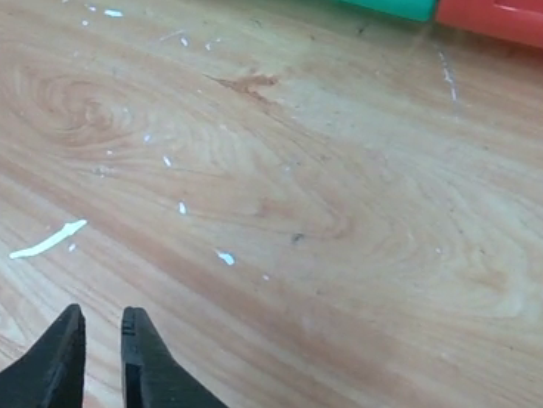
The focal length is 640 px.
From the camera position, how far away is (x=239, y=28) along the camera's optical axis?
0.874 feet

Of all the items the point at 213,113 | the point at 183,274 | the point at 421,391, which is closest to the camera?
the point at 421,391

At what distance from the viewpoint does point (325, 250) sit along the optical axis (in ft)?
0.75

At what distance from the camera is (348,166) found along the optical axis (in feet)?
0.79

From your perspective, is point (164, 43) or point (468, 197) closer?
point (468, 197)

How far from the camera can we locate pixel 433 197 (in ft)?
0.76

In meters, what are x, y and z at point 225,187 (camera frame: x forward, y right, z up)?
(0.241, -0.018, 0.006)

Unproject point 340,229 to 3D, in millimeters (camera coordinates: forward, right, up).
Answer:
(231, 22, -9)

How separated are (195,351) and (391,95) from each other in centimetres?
11.7

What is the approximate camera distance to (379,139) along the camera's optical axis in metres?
0.24

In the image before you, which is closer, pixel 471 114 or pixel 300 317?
pixel 300 317

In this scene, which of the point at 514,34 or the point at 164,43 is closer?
the point at 514,34

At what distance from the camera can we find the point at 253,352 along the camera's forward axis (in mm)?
217

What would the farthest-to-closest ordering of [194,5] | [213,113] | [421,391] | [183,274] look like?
[194,5] → [213,113] → [183,274] → [421,391]

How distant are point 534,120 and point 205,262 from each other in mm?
121

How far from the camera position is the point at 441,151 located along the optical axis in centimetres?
23.8

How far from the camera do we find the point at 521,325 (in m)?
0.21

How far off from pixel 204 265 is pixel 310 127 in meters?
0.07

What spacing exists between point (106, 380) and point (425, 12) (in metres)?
0.16

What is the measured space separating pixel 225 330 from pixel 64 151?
3.98 inches

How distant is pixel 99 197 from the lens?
0.24 meters

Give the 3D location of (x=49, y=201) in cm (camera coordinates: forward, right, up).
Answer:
(24.6, -9.0, 0.1)

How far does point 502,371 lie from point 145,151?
145 millimetres
